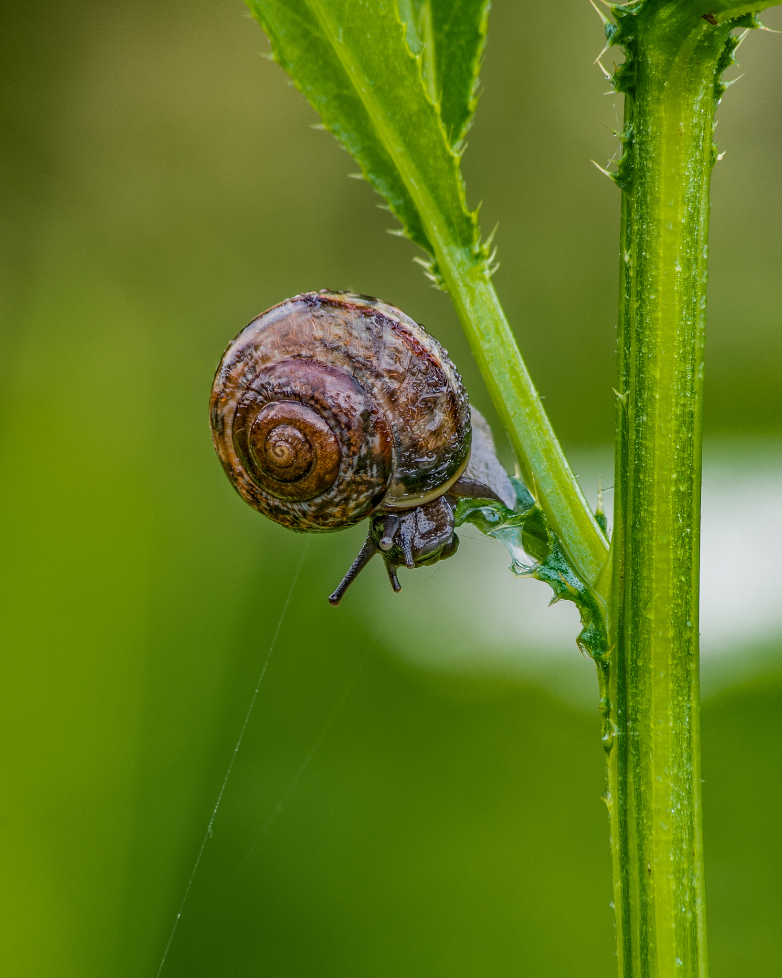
| the snail shell at pixel (x=351, y=430) breadth (centimeters) | 1.7 |
